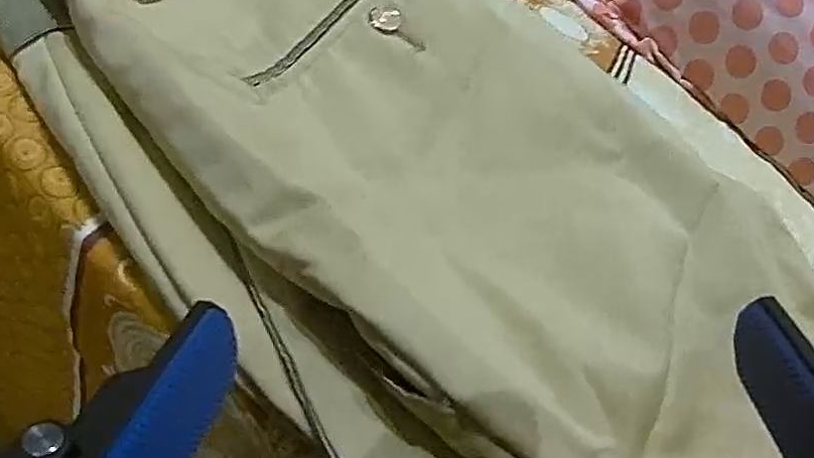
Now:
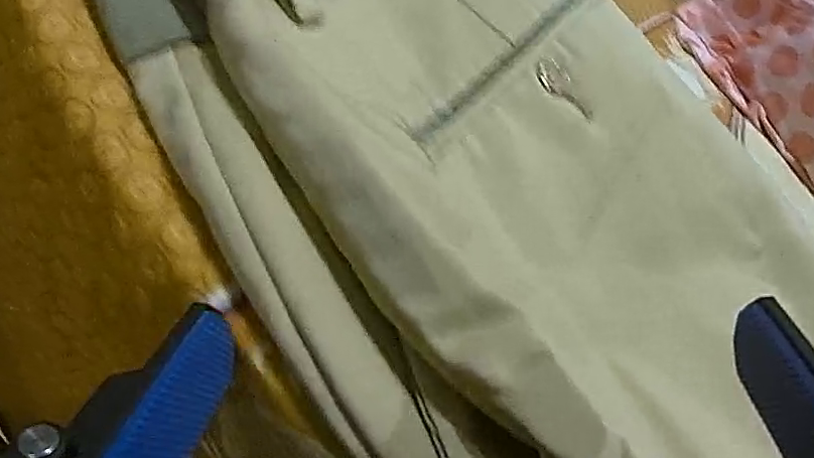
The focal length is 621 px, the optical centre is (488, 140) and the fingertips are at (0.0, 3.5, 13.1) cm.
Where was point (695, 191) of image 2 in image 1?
[536, 102]
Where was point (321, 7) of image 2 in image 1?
out of view
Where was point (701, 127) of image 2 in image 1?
[540, 45]
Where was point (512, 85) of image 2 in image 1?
[343, 29]
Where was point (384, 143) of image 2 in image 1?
[211, 84]
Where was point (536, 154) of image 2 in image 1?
[367, 83]
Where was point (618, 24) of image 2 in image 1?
out of view
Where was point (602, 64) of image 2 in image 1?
[434, 3]
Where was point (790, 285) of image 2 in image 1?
[658, 184]
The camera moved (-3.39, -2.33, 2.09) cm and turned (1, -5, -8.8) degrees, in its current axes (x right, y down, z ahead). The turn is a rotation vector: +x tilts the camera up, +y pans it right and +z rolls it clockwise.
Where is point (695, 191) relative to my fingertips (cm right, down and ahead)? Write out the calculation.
In image 1: (536, 102)
Lens distortion: too large to triangulate
Estimated depth ≈ 21.5 cm
Right of the camera ≈ 7.5 cm
Down from the camera ≈ 1.8 cm
From the fingertips = (right, down, depth) - fingertips = (7.5, 1.8, 21.5) - (0.0, 3.5, 13.1) = (7.5, -1.7, 8.4) cm
Would closing now pinch that exact spot? no
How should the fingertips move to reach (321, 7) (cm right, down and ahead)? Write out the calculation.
In image 1: out of view, so can't triangulate
Estimated depth ≈ 16.5 cm
Right of the camera ≈ -4.6 cm
Down from the camera ≈ -3.7 cm
From the fingertips = (right, down, depth) - fingertips = (-4.6, -3.7, 16.5) - (0.0, 3.5, 13.1) = (-4.6, -7.2, 3.4) cm
Would closing now pinch that exact spot? no
